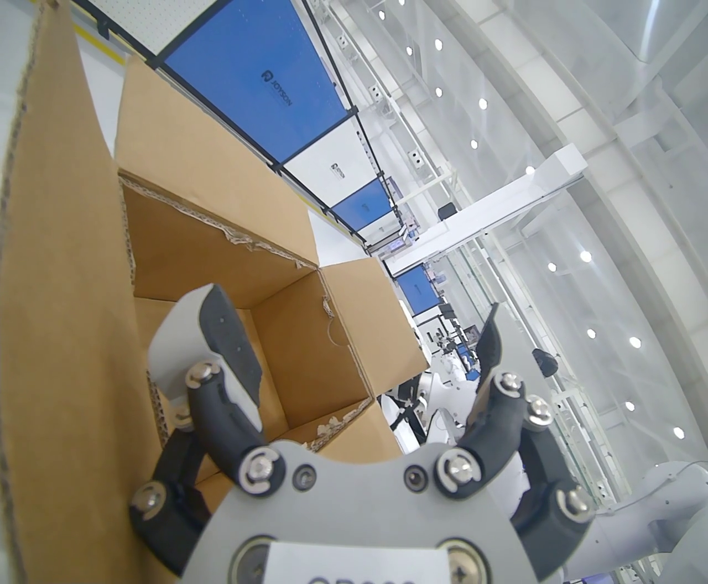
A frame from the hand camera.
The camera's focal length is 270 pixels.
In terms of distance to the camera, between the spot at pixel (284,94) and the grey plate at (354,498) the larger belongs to the spot at pixel (284,94).
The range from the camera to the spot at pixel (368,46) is 21 ft.
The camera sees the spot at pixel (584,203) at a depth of 14 ft.
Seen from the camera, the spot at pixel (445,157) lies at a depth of 21 ft.
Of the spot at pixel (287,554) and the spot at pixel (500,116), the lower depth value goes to the spot at pixel (287,554).
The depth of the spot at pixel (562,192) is 16 ft.
